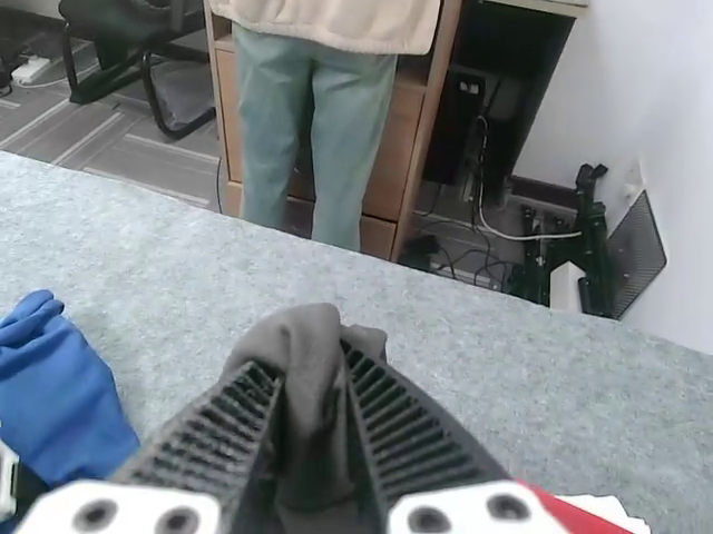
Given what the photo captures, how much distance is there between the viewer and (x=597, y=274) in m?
1.229

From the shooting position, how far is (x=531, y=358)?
47.4 centimetres

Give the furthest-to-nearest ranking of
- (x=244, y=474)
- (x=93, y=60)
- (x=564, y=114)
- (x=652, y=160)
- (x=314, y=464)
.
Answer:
(x=93, y=60)
(x=564, y=114)
(x=652, y=160)
(x=314, y=464)
(x=244, y=474)

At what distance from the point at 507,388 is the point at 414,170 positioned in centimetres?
84.6

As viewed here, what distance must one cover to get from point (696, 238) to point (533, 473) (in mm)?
758

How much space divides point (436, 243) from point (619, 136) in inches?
23.62

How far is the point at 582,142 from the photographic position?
1.531 meters

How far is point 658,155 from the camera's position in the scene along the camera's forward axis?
3.934ft

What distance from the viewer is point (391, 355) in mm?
468

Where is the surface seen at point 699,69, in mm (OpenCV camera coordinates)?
(753, -417, 1089)

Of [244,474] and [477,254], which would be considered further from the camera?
[477,254]

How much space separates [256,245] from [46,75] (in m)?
2.029

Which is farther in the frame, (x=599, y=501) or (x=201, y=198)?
(x=201, y=198)

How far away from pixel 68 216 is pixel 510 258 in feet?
4.178

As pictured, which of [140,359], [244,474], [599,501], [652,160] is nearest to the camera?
[244,474]

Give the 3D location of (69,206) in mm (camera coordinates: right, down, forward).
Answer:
(-320, -64, 580)

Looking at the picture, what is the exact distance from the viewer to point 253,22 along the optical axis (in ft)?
2.790

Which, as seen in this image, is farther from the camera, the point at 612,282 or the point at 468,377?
the point at 612,282

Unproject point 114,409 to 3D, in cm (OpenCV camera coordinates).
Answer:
(-19.4, 12.2, 41.9)

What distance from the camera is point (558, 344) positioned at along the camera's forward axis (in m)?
0.486

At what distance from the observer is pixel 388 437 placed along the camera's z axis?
0.305 feet

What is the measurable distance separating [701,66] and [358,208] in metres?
0.795

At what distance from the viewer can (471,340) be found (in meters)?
0.484
